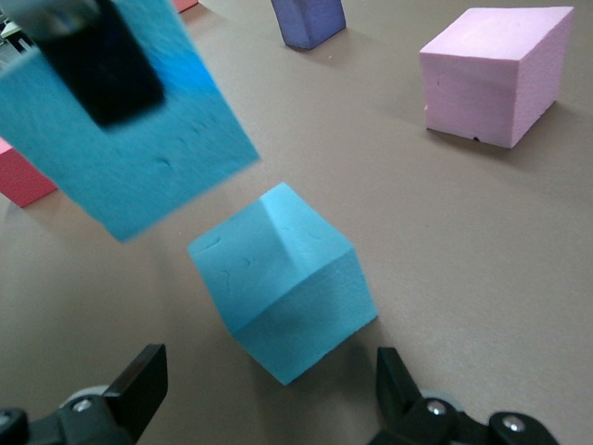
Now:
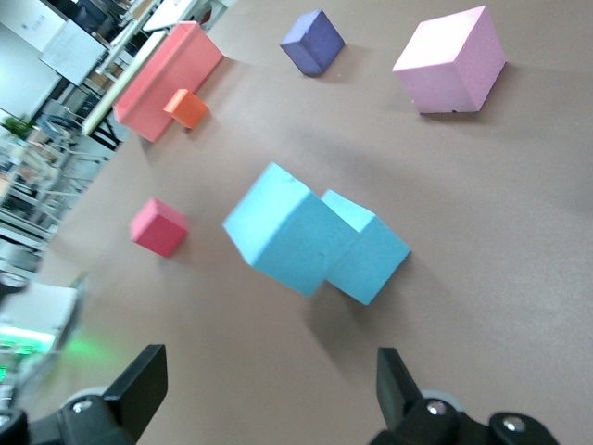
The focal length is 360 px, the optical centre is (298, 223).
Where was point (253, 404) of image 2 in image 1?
out of view
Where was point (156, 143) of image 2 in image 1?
hidden
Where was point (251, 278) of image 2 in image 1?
[125, 276]
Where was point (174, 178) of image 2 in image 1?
hidden
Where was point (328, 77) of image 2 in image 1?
[316, 55]
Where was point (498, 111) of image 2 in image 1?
[537, 156]
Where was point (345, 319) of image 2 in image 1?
[244, 394]
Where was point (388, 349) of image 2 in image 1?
on the gripper
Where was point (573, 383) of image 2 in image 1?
out of view
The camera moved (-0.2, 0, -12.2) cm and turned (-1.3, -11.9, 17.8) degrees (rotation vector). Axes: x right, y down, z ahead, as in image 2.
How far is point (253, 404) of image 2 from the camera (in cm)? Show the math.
Same point in image 1: out of view, so can't triangulate
Estimated depth ~ 32.2 cm
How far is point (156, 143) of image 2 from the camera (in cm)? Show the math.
Same point in image 1: hidden, so can't triangulate
Estimated depth ~ 95.9 cm
